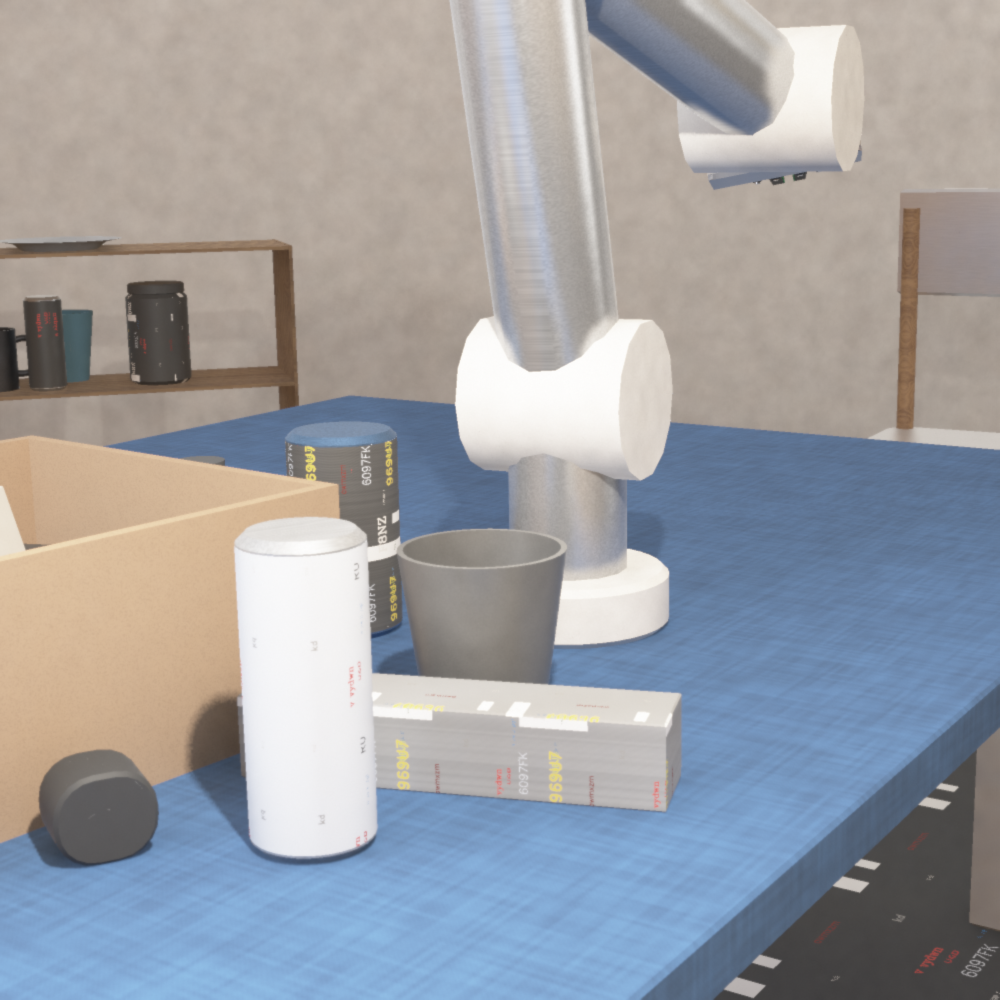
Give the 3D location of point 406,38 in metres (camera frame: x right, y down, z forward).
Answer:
(-0.212, -1.047, 3.742)

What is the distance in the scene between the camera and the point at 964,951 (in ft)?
6.302

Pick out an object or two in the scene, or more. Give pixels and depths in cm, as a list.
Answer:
- can (307, 687): 65.0 cm
- charger (98, 807): 66.5 cm

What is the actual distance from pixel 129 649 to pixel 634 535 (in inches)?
22.07

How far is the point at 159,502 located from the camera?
0.907 metres

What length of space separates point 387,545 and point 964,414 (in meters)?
3.563

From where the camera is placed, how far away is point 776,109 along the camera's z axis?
1.037 m

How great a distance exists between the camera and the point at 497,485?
1421 millimetres

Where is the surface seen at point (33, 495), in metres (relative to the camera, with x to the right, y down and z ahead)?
(-0.278, -0.003, 0.984)

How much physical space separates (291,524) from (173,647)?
0.119m

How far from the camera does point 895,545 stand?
1182 millimetres

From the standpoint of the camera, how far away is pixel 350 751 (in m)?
0.663

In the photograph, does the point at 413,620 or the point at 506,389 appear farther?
the point at 506,389

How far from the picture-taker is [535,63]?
85.7 cm

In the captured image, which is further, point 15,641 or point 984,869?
point 984,869

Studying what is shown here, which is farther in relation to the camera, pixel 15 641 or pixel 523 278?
pixel 523 278

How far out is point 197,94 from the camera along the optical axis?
365.1 cm

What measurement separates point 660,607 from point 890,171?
336.8cm
